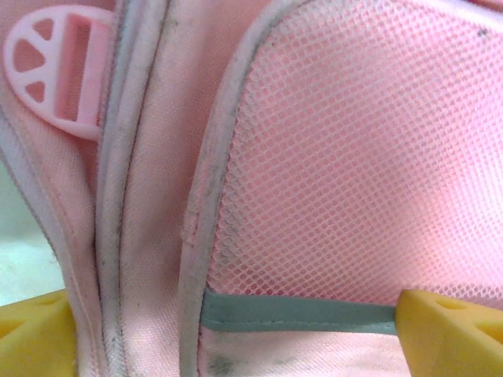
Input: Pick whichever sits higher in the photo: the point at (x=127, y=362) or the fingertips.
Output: the fingertips
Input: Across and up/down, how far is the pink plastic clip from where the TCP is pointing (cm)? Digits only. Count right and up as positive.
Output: -4.8, +7.1
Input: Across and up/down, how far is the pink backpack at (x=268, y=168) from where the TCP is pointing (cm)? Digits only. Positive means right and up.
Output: +0.5, +4.2
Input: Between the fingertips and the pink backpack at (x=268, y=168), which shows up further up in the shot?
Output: the pink backpack at (x=268, y=168)
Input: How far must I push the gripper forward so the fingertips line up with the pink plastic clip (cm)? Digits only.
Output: 1.5
